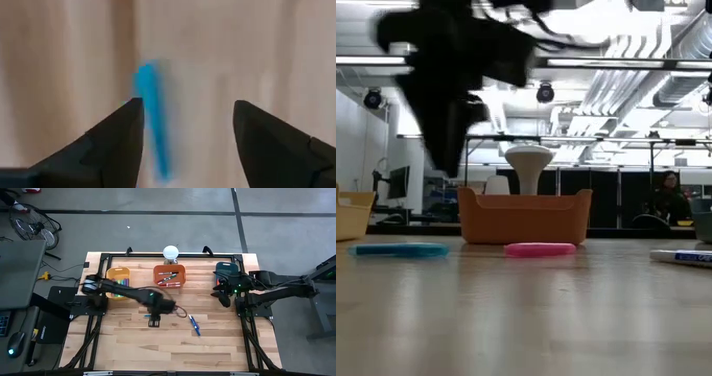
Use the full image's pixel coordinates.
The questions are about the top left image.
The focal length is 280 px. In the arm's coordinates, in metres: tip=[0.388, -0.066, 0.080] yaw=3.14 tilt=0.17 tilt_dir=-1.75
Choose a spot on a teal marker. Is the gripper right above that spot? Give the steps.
Teal marker: pixel (151, 119)
Where the gripper would land: (181, 75)
Offset right in the picture ≈ -0.020 m
Offset up in the picture ≈ -0.030 m
Picture right, in the arm's axes = (cos(yaw), sin(yaw)) = (cos(3.14), sin(3.14)) = (-1.000, 0.002)
Picture up, in the arm's axes = (-sin(yaw), cos(yaw)) = (-0.002, -1.000)
Move = offset right · picture right + offset up · picture up = -0.020 · (-1.000, 0.002) + (-0.030) · (-0.002, -1.000) = (0.020, 0.030) m
Goal = tip + move = (0.388, -0.066) + (0.020, 0.030) = (0.408, -0.036) m
Distance to move = √(0.020² + 0.030²) = 0.036 m
Lined up (within 0.02 m)? 0.036 ≥ 0.02, so no
